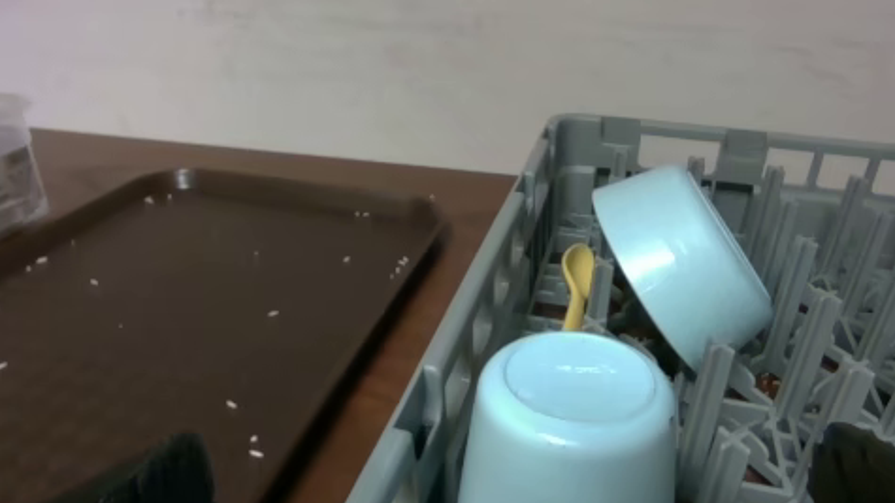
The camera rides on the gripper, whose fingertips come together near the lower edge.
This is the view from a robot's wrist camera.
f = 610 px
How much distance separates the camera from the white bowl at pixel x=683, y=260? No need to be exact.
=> The distance from the camera to the white bowl at pixel x=683, y=260 comes out to 29 centimetres.
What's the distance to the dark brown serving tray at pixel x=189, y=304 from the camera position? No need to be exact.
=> The dark brown serving tray at pixel x=189, y=304 lies at roughly 41 centimetres from the camera.
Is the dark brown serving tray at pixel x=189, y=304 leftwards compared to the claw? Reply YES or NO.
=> YES
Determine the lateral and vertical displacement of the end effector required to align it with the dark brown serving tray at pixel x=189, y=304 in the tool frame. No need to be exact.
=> The alignment correction needed for the dark brown serving tray at pixel x=189, y=304 in the gripper's frame is 21 centimetres to the left and 13 centimetres down.
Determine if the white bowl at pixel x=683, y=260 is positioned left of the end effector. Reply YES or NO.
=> NO
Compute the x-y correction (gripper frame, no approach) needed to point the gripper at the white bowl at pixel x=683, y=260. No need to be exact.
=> The sideways and vertical offset from the gripper's axis to the white bowl at pixel x=683, y=260 is 8 centimetres to the right and 5 centimetres down.
